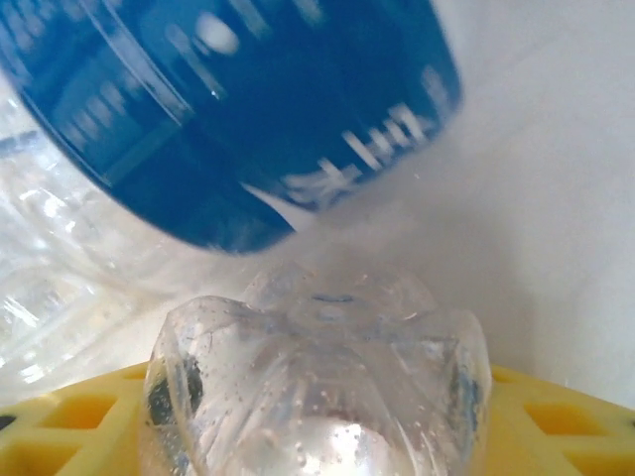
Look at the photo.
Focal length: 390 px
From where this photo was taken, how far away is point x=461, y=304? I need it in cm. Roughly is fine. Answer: 9 cm
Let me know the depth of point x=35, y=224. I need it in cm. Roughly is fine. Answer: 13 cm
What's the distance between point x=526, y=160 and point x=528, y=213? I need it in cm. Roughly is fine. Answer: 1 cm
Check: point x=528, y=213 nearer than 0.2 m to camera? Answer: Yes
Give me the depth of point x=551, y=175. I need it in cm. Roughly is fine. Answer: 8 cm
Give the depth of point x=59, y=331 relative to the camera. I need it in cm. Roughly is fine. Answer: 13 cm
